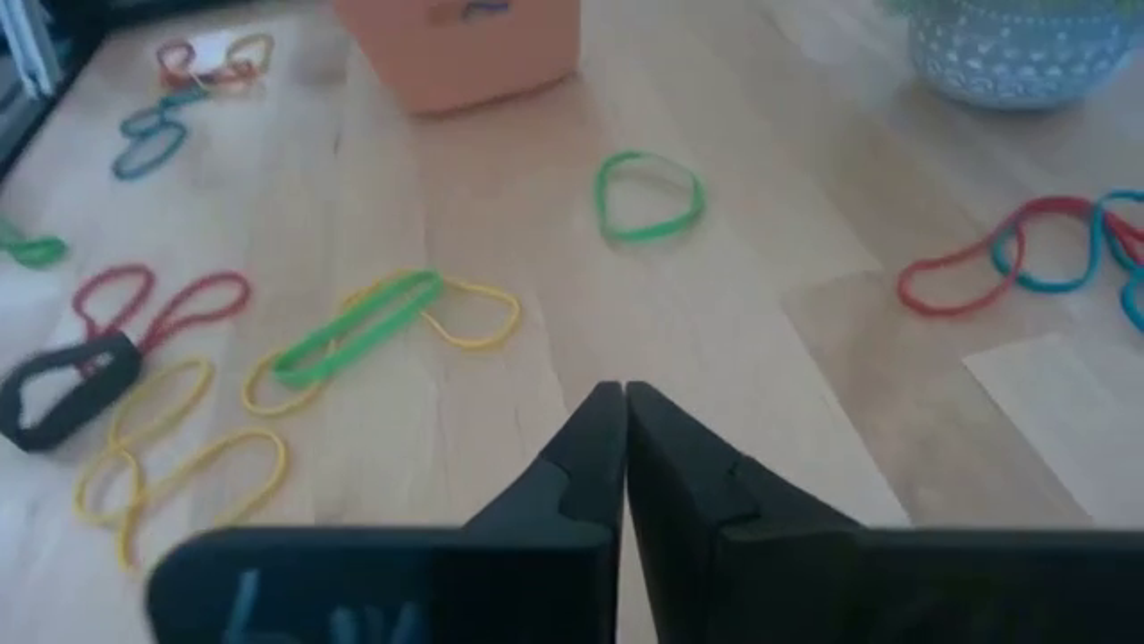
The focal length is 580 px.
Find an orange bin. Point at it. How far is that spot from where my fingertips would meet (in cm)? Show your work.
Where the fingertips would meet: pixel (628, 421), depth ~ 10.9 cm
Orange bin: pixel (458, 52), depth ~ 31.9 cm
Ahead = object depth - fingertip depth = 31.9 - 10.9 = 21.0 cm
Right of the fingertips ~ -7.3 cm
Down from the fingertips ~ -16.7 cm
Total distance = sqrt(ahead**2 + right**2 + down**2) = sqrt(21.0**2 + (-7.3)**2 + (-16.7)**2) = 27.8 cm
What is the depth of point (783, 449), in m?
0.195
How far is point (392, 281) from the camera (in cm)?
26.8
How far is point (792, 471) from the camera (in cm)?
18.9
